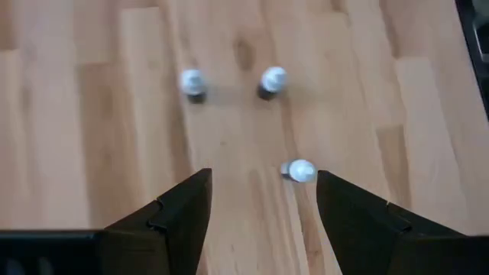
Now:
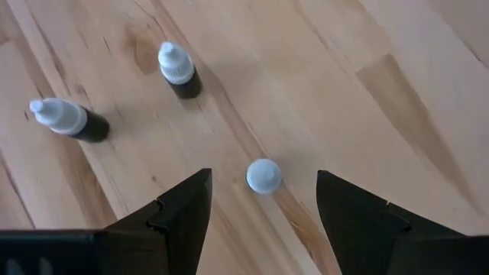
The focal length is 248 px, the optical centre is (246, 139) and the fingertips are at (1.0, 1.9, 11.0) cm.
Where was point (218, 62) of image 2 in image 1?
[292, 83]
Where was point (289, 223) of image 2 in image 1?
[298, 215]
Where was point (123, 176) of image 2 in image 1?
[203, 134]
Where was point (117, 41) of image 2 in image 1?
[230, 39]
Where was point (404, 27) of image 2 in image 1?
[419, 110]
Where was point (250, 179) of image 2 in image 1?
[293, 169]
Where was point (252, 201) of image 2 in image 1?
[280, 183]
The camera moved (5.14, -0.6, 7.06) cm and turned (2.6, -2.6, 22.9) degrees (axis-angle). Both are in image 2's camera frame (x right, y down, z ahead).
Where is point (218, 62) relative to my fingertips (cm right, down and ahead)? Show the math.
Match in image 1: (292, 83)
Lens distortion: small
Without the rotation = (292, 83) rotated by (-2.6, 2.6, -22.9) degrees = (280, 78)
Disparity in x = 280 − 218 = 62 px
Pixels from centre = 280 − 246 = 34 px
Depth = (focal length × move right − pixels from centre × move ahead) / disparity = (248 × 5.14 − 34 × 7.06) / 62 = (1274.72 − 240.04) / 62 = 1034.68 / 62 = 16.7 cm
Right of the camera = (x − centre x) × depth / focal length = (218 − 246) × 16.7 / 248 = -1.9 cm
Down from the camera = (y − centre y) × depth / focal length = (62 − 139) × 16.7 / 248 = -5.2 cm
Offset = (right, down, depth) − fingertips = (-1.9, -5.2, 16.7) − (1.0, 1.9, 11.0) = (-2.9, -7.1, 5.7) cm
Between the fingers? no
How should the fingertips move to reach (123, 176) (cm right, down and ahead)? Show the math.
Match in image 1: (203, 134)
Lens distortion: small
Without the rotation = (203, 134) rotated by (-2.6, 2.6, -22.9) degrees = (218, 160)
Disparity in x = 218 − 123 = 95 px
Pixels from centre = 218 − 246 = -28 px
Depth = (focal length × move right − pixels from centre × move ahead) / disparity = (248 × 5.14 − (-28) × 7.06) / 95 = (1274.72 − (-197.68)) / 95 = 1472.4 / 95 = 15.5 cm
Right of the camera = (x − centre x) × depth / focal length = (123 − 246) × 15.5 / 248 = -7.7 cm
Down from the camera = (y − centre y) × depth / focal length = (176 − 139) × 15.5 / 248 = 2.3 cm
Offset = (right, down, depth) − fingertips = (-7.7, 2.3, 15.5) − (1.0, 1.9, 11.0) = (-8.7, 0.4, 4.5) cm
Between the fingers? no
